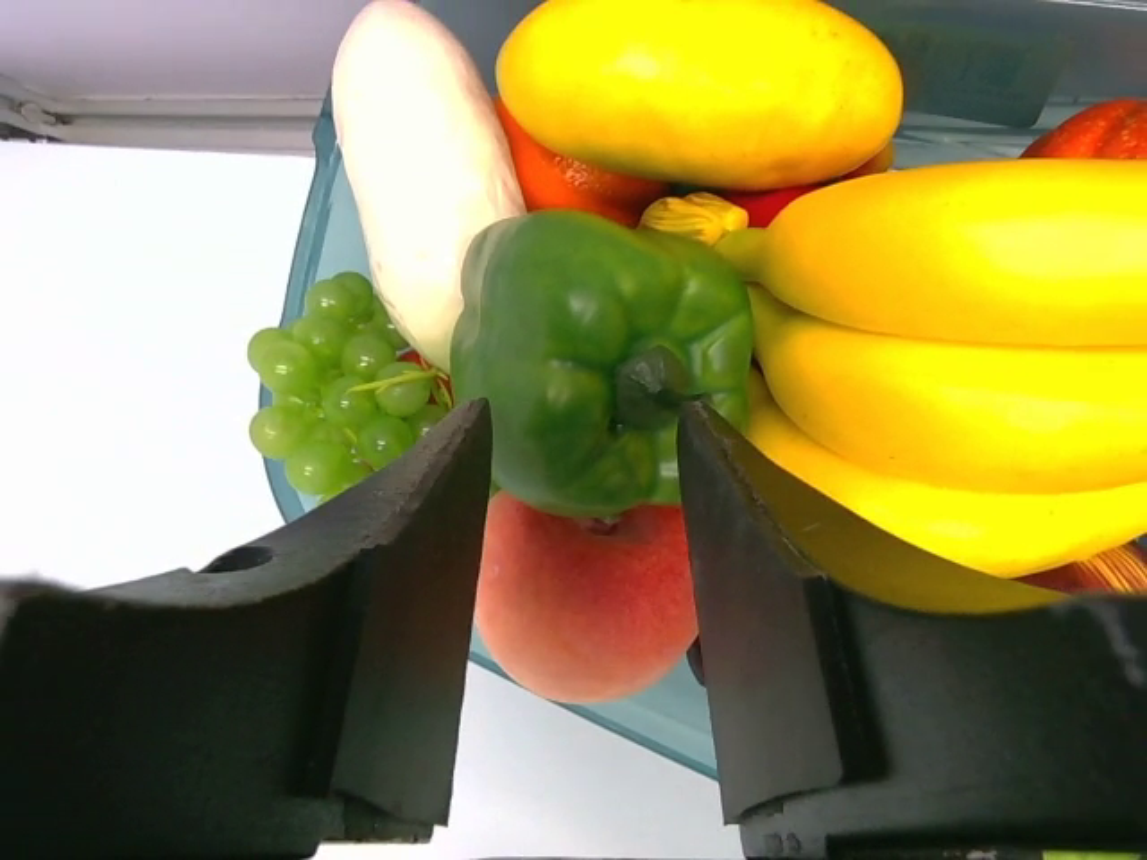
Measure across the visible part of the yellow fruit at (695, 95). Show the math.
Actual size: about 12.2 cm
Edges: (500, 95), (904, 95)
Size in pixels = 904 - 500 = 404 px
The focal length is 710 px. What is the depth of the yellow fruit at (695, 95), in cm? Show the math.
Depth = focal length * actual size / size in pixels = 710 * 12.2 / 404 = 21.4 cm
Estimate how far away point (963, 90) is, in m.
0.235
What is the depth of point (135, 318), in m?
0.472
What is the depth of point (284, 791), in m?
0.062
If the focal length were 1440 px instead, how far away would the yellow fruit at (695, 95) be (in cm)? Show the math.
Depth = focal length * actual size / size in pixels = 1440 * 12.2 / 404 = 43.5 cm
